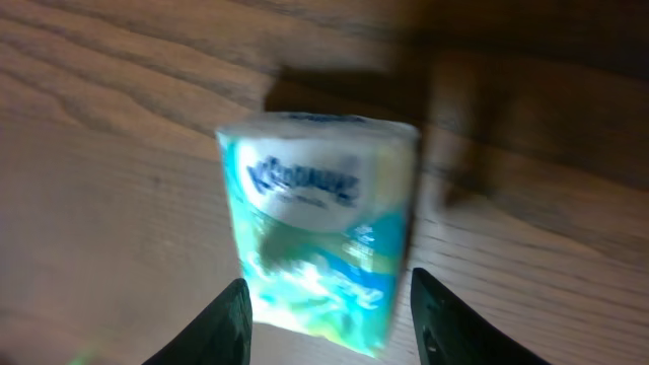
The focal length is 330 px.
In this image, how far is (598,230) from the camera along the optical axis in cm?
9.5

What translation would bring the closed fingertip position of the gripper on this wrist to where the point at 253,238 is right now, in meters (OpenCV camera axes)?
(-0.020, -0.018, 0.001)

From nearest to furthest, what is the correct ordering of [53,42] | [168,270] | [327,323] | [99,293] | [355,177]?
[355,177]
[327,323]
[53,42]
[168,270]
[99,293]

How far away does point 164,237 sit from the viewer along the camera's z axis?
161mm

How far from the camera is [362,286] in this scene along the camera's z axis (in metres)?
0.093

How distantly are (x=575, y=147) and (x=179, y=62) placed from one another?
126 mm

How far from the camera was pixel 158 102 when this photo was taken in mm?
126

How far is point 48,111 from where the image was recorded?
0.488 feet

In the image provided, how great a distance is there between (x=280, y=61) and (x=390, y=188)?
0.054 m

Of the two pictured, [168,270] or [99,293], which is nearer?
[168,270]

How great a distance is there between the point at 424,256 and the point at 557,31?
0.252ft

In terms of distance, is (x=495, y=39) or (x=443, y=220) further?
(x=443, y=220)

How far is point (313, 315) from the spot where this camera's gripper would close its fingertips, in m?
0.009

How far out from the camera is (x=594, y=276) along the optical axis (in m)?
0.101

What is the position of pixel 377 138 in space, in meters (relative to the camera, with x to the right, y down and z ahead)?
(0.013, -0.010, 0.079)

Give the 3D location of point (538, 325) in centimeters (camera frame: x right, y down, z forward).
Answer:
(7.7, 5.1, 11.5)

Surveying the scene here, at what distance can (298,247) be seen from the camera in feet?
0.299

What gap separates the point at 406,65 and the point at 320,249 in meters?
0.057

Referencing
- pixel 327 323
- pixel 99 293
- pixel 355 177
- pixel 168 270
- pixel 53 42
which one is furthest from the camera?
pixel 99 293

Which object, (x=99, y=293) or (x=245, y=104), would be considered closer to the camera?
(x=245, y=104)

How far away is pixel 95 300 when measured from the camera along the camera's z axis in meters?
0.214

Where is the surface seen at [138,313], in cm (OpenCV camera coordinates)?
(-11.4, 8.3, 20.3)

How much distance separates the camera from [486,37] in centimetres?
8.3

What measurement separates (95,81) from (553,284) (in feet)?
0.606

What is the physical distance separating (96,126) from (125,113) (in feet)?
0.067

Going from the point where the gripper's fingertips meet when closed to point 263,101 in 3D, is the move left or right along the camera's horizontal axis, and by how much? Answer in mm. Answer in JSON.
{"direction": "left", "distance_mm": 20}

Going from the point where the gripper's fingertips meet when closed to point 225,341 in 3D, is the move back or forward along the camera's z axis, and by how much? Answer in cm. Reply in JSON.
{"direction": "back", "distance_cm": 2.3}
